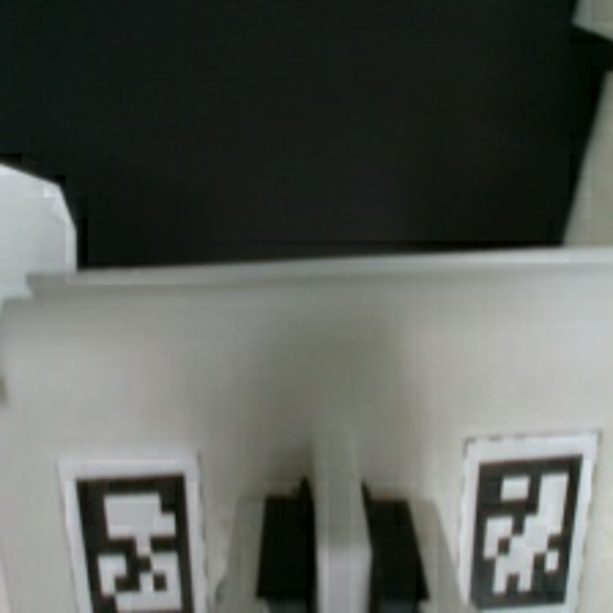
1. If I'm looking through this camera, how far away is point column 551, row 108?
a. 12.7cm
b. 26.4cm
a. 12.7cm
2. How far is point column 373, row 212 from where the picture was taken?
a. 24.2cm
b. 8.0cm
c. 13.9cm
c. 13.9cm
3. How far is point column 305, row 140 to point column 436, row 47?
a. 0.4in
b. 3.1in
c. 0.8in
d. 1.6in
d. 1.6in
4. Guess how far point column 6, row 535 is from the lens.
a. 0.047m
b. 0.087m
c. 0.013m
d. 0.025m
b. 0.087m
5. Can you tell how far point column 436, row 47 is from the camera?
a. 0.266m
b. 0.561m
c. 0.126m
c. 0.126m
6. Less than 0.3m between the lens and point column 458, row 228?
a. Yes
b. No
a. Yes
